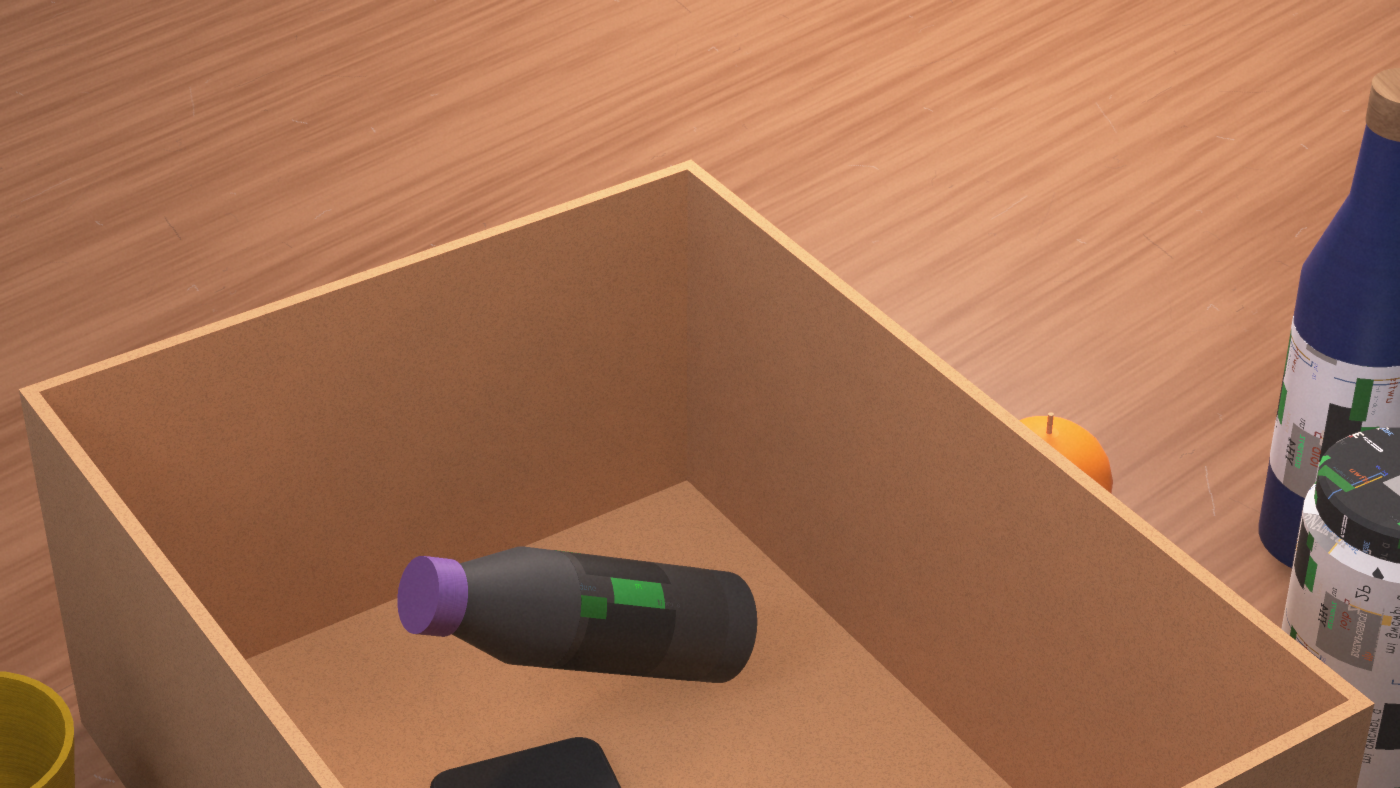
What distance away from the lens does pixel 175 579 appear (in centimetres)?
88.9

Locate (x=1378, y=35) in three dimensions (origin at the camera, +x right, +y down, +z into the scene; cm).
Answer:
(40.2, -21.2, 155.1)

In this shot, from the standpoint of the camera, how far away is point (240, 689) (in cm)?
85.2

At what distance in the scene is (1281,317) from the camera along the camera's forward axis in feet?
4.313

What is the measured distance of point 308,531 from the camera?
3.564ft

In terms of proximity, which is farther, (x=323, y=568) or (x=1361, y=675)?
(x=323, y=568)

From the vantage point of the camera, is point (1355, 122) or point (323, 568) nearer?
point (323, 568)

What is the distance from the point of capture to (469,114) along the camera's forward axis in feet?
4.833

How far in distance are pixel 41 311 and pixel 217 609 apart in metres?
0.300

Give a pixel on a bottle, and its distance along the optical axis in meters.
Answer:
[586,612], 1.020 meters

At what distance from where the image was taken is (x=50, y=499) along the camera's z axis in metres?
0.991

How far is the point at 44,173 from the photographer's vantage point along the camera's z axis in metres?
1.421

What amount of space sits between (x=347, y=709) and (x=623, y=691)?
11.4 centimetres

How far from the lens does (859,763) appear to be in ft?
3.460

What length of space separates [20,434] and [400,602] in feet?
1.014

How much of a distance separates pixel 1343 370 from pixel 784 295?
0.775 ft

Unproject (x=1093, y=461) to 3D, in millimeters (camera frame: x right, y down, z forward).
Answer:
(172, 29, 1141)

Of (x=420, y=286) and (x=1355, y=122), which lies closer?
(x=420, y=286)
